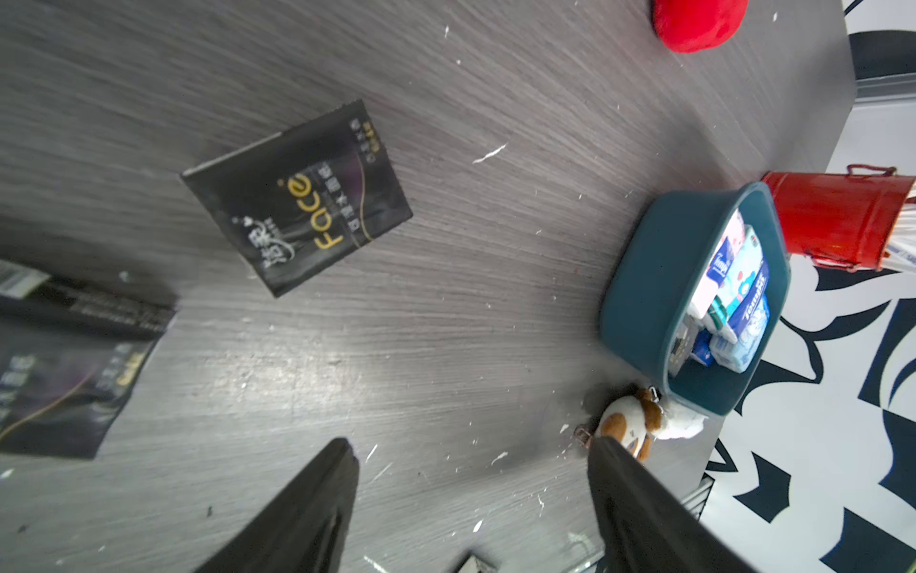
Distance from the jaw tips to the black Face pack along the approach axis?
4.9 centimetres

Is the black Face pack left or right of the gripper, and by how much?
Left: 5.8 centimetres

